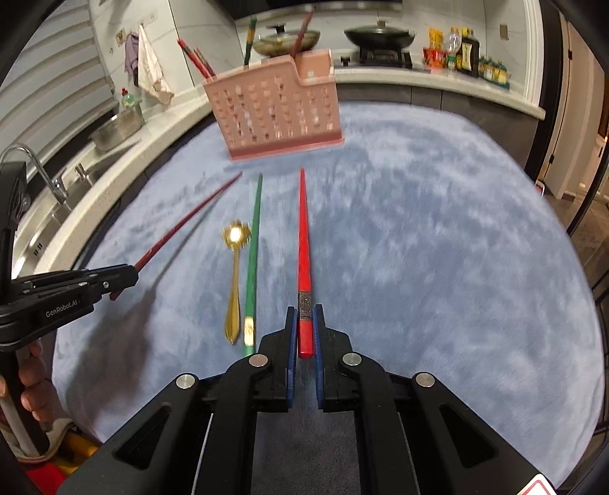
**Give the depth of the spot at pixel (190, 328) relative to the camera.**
About 6.7 inches.

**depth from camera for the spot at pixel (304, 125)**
About 11.8 inches.

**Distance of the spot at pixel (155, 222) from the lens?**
About 10.8 inches.

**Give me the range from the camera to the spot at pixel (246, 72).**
About 9.1 inches.

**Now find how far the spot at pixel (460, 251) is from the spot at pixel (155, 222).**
About 14.0 inches.

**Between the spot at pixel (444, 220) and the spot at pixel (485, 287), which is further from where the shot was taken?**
The spot at pixel (444, 220).

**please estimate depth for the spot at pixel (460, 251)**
About 6.7 inches.

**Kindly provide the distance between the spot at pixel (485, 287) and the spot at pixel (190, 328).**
About 9.5 inches.

